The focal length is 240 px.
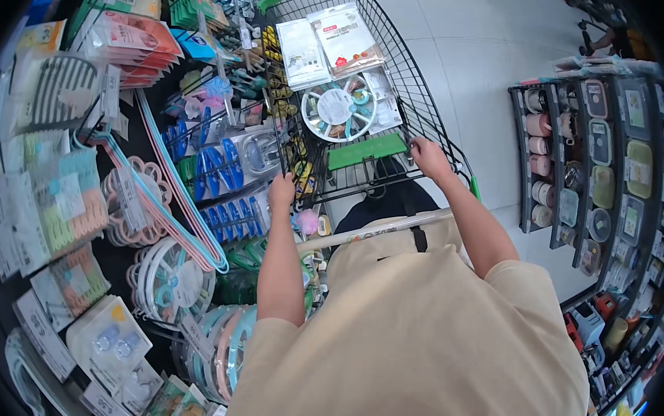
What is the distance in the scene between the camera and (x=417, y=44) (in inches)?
46.19

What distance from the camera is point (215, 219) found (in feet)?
2.534

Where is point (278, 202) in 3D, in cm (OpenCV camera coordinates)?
(-12.7, -1.3, 55.9)

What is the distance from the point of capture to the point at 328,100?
86.1 centimetres

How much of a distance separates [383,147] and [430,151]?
0.872 feet

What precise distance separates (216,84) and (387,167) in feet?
3.243

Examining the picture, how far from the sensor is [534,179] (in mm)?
1197

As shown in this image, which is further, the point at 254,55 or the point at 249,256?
the point at 254,55

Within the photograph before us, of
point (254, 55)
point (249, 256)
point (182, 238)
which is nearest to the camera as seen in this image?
point (182, 238)

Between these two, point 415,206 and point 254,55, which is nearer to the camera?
point 415,206

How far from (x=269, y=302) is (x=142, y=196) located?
420 mm

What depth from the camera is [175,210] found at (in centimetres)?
60.5

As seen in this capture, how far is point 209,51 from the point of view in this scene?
1.894 ft

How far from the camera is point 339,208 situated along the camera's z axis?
59.84 inches

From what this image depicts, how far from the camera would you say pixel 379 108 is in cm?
86.2

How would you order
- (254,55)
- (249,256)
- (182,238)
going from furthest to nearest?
(254,55) → (249,256) → (182,238)

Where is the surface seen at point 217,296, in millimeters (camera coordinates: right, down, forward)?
(-506, 386, 913)

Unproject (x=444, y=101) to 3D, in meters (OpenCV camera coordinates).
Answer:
(0.695, -0.667, 1.250)

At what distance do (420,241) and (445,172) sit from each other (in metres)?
0.175

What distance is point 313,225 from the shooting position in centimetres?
120.3

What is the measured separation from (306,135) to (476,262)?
2.884ft

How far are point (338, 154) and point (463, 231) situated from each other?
54.2cm
